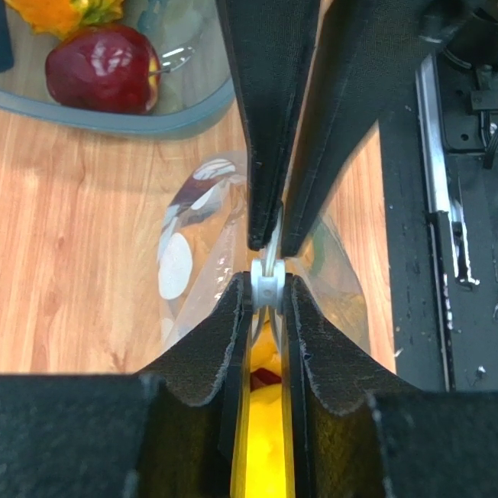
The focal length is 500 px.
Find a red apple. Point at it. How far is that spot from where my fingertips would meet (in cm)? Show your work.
Where the fingertips would meet: pixel (269, 291), depth ≈ 14.9 cm
Red apple: pixel (104, 68), depth ≈ 36.8 cm
Ahead = object depth - fingertip depth = 36.8 - 14.9 = 21.9 cm
Right of the fingertips ≈ -12.4 cm
Down from the fingertips ≈ -13.8 cm
Total distance = √(ahead² + right² + down²) = √(21.9² + (-12.4)² + (-13.8)²) = 28.7 cm
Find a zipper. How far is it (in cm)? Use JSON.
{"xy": [268, 283], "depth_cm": 13.8}
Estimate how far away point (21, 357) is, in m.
0.378
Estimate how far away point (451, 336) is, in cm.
36.0
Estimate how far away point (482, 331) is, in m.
0.358
